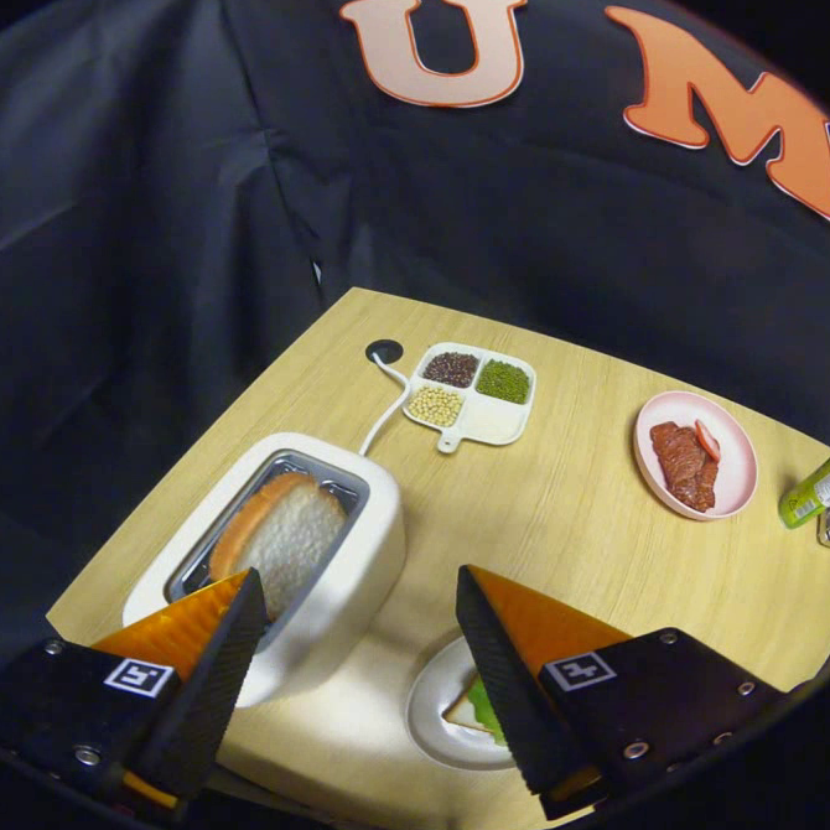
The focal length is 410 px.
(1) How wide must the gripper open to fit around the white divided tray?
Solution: 15.9 centimetres
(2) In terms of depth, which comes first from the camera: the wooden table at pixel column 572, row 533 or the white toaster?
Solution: the white toaster
